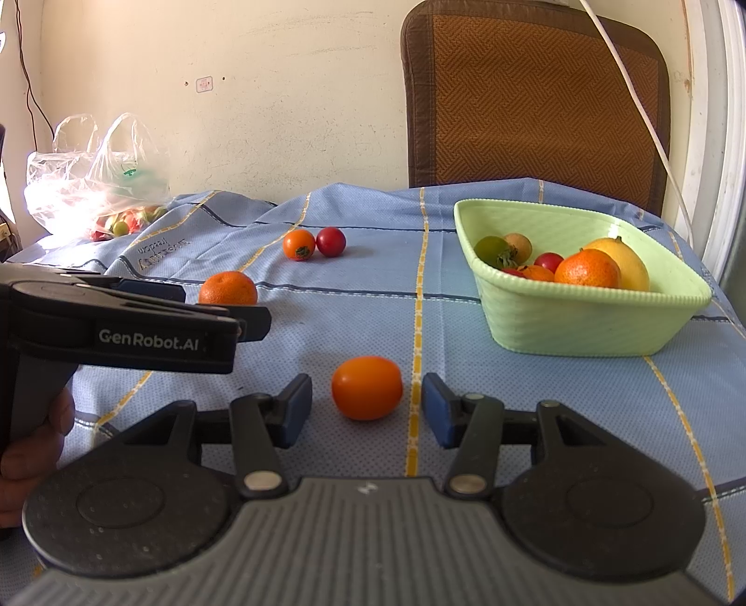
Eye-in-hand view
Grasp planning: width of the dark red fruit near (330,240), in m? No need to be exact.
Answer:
About 0.03 m, judging by the image.
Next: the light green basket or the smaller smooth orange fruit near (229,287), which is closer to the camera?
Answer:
That would be the light green basket.
